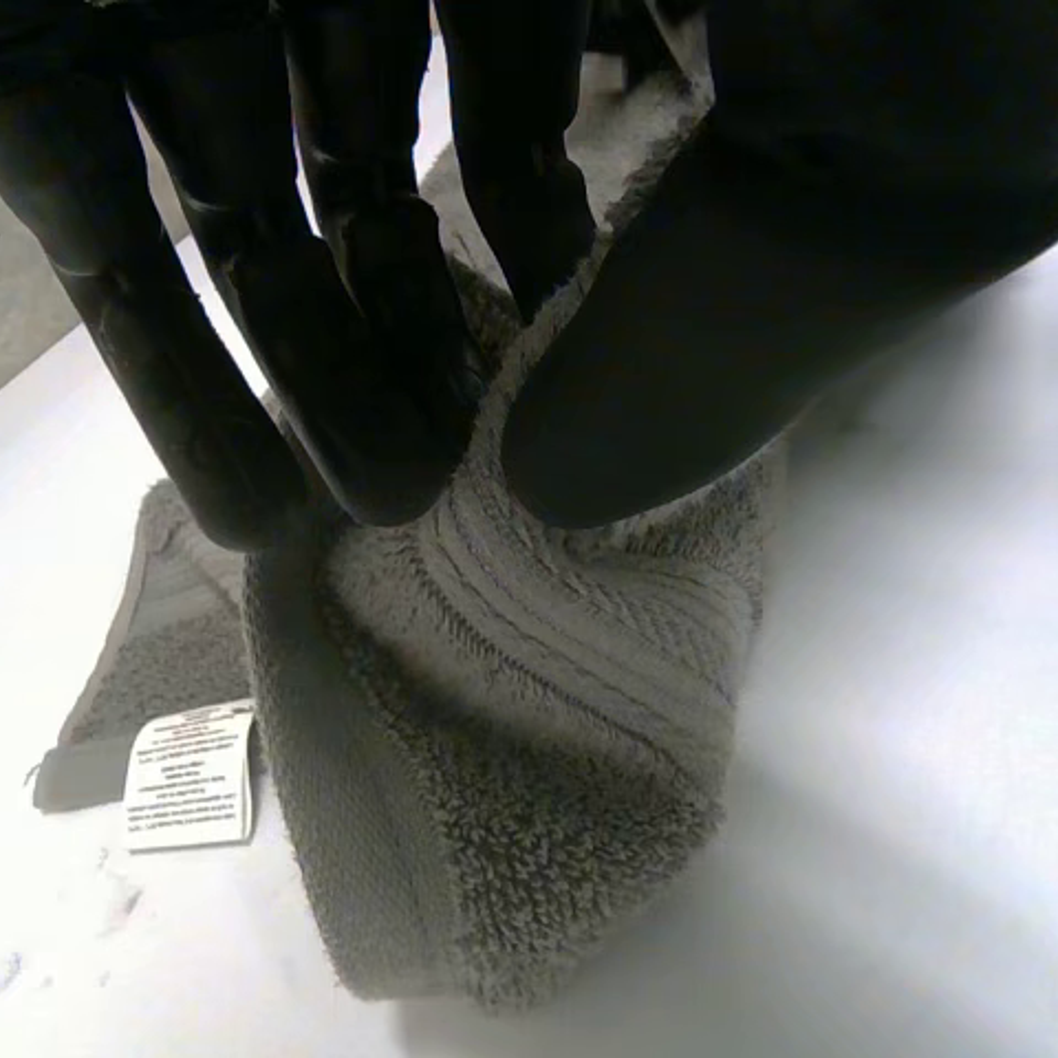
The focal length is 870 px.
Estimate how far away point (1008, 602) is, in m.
0.18
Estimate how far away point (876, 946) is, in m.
0.15
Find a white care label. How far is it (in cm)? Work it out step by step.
Pixel: (188, 770)
Edges: (188, 713), (188, 845)
Size in pixels = 845 - 713 = 132 px
Real size ≈ 3.7 cm
Distance = focal length × real size / size in pixels = 870 × 3.7 / 132 = 24.4 cm
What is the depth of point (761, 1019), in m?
0.15
